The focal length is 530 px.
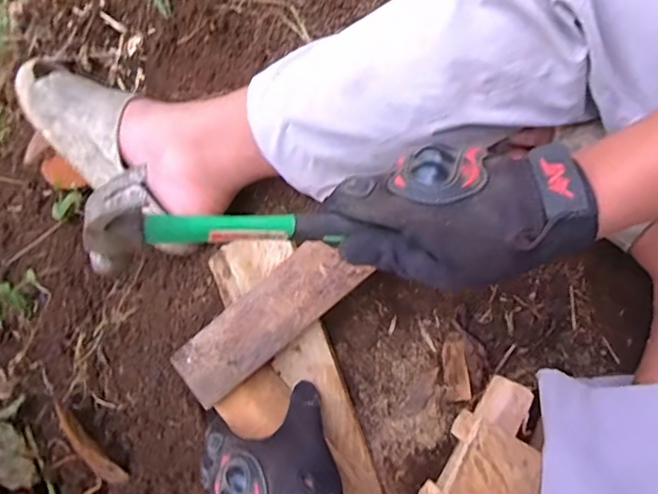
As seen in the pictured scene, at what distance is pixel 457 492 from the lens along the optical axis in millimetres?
393

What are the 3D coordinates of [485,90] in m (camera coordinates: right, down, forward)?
(0.117, -0.117, 0.398)

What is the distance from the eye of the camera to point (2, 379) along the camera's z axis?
2.347ft

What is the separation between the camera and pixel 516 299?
520 mm

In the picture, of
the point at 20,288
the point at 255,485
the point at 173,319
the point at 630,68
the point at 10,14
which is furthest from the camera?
the point at 10,14

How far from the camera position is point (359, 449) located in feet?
1.639

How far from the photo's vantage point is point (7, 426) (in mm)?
646

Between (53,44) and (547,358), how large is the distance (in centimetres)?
83.1

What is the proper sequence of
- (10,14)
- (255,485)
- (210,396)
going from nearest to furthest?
1. (255,485)
2. (210,396)
3. (10,14)

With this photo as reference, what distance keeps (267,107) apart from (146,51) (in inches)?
16.60

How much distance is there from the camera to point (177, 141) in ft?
1.706

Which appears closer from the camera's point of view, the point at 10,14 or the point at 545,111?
the point at 545,111

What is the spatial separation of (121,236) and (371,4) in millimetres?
391

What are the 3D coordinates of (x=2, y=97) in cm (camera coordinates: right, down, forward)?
(-59.3, -27.1, 95.4)

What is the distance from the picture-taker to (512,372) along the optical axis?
1.644 feet

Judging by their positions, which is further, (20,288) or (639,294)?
(20,288)

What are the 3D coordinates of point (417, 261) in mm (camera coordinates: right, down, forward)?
(55, 9, 331)

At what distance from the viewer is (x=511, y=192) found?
319 millimetres

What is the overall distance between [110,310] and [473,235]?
1.451 feet

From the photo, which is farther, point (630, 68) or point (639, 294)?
point (639, 294)

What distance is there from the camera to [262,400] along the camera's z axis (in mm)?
494

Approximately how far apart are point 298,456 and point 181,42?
56.3 cm

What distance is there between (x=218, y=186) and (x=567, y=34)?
1.095 feet
